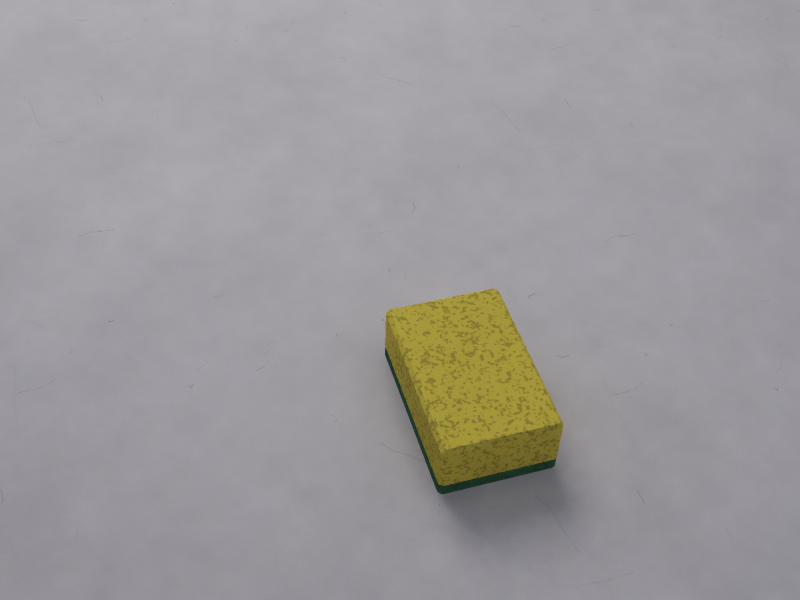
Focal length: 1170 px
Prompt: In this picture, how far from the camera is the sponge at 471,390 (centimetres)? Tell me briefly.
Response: Maybe 56.1 centimeters.

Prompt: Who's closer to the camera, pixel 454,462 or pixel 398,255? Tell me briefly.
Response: Closer: pixel 454,462

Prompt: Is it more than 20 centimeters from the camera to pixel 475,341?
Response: Yes

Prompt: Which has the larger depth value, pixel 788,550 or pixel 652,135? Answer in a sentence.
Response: Pixel 652,135 is further away.

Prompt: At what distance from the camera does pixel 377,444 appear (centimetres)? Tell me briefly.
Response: Around 58.0 centimeters.

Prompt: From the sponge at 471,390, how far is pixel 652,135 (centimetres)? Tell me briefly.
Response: Approximately 27.2 centimeters.

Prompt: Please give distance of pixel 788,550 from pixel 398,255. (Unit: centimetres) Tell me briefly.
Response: Estimated: 26.2 centimeters.

